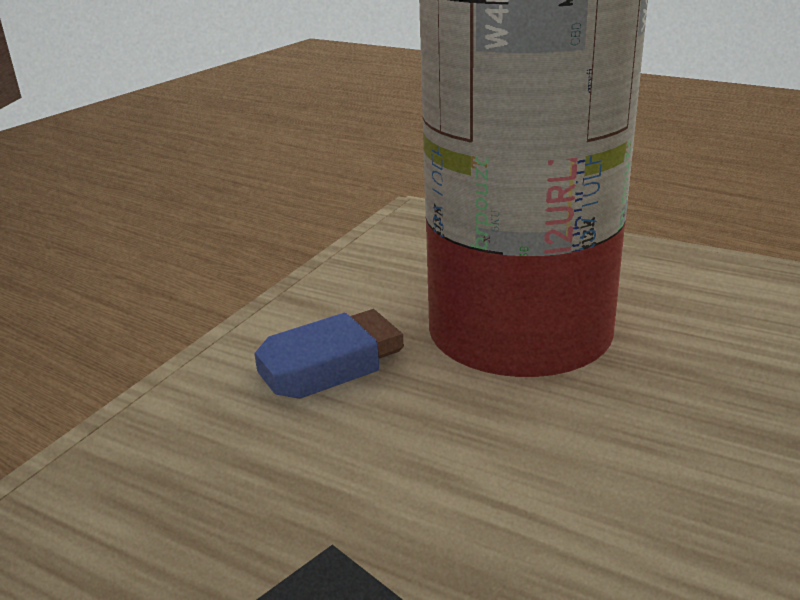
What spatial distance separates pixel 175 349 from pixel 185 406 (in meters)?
2.226

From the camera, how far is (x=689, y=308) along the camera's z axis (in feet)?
0.892

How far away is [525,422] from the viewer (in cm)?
22.2

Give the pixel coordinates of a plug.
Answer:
(326, 353)

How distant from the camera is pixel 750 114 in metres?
4.116

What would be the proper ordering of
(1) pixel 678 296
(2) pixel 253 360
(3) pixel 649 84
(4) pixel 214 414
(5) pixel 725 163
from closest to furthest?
(4) pixel 214 414, (2) pixel 253 360, (1) pixel 678 296, (5) pixel 725 163, (3) pixel 649 84

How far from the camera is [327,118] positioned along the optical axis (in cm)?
437.0

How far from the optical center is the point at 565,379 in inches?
9.42

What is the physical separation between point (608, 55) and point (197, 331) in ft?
7.753

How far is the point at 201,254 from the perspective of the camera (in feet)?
9.641

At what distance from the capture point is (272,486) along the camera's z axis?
20.4 cm

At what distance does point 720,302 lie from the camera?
275 mm

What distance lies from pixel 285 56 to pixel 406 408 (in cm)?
584.9

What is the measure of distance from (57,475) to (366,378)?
88 mm

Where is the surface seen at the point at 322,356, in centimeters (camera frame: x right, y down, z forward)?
(-2.2, 1.6, 23.5)

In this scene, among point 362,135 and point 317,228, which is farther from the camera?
point 362,135

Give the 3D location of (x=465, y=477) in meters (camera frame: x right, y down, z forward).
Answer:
(0.016, 0.045, 0.204)

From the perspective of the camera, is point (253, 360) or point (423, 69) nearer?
point (423, 69)
